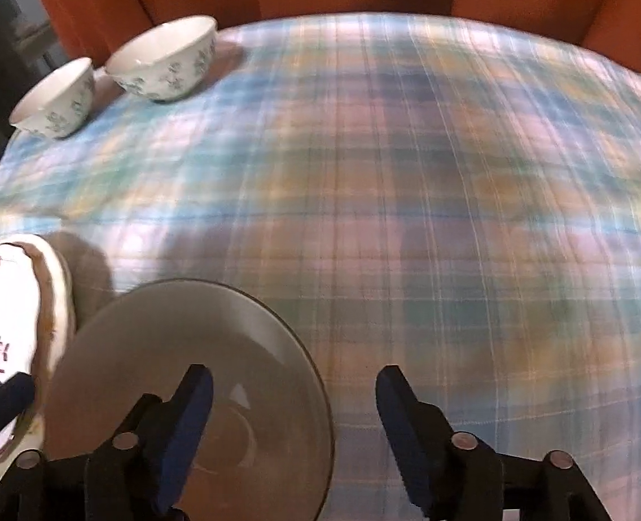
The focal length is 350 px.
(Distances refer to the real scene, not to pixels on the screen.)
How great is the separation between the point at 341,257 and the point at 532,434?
0.520ft

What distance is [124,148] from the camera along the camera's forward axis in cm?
29.5

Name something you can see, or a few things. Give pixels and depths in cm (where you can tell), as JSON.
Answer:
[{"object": "grey glass plate", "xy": [161, 350]}, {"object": "plaid tablecloth", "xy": [465, 237], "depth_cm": 21.5}]

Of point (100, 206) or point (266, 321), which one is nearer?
point (266, 321)

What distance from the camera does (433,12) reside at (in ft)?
1.254

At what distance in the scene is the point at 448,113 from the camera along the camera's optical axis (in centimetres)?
28.1

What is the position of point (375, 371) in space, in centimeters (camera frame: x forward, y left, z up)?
(17.9, -3.0, -5.9)

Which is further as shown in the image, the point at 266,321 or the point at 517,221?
the point at 517,221

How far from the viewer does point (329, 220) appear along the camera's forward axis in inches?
9.01

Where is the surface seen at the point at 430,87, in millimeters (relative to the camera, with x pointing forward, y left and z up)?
(302, -110, 171)

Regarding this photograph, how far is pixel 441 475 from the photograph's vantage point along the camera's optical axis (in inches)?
2.50

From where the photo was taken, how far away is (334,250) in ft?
0.712

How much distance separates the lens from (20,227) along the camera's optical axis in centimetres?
25.8

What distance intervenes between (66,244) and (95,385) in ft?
0.573

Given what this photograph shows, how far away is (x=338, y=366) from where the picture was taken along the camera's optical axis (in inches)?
7.15

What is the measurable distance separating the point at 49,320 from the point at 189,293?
11.1cm

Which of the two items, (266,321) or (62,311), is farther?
(62,311)

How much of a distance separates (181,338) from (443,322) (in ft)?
0.458
